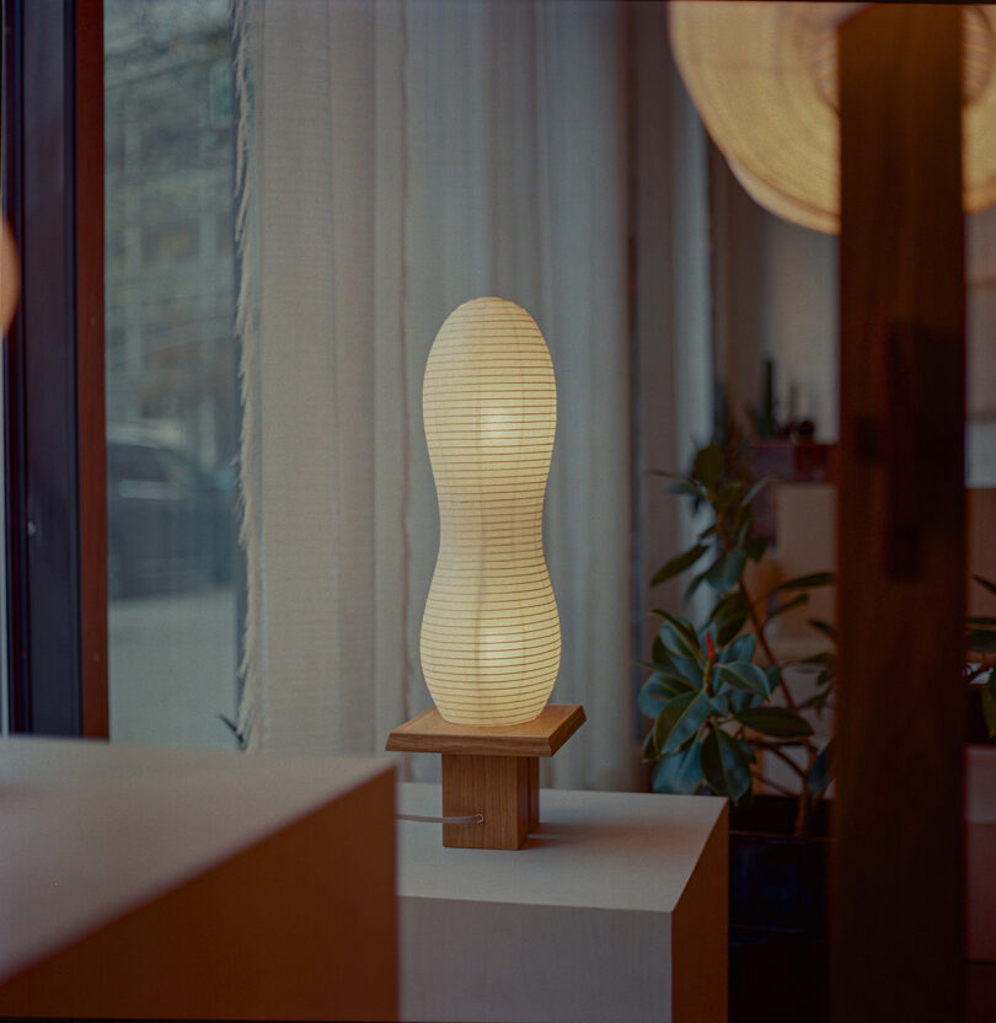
the wooden lamp stand at <491, 770> len: 0.2 metres
the paper lantern table lamp at <491, 576> real-world length: 0.6 metres
the potted plant at <732, 662> or the paper lantern table lamp at <491, 576> in front: the paper lantern table lamp
closer one (the wooden lamp stand at <491, 770>, the plant leaf at <776, 722>): the wooden lamp stand
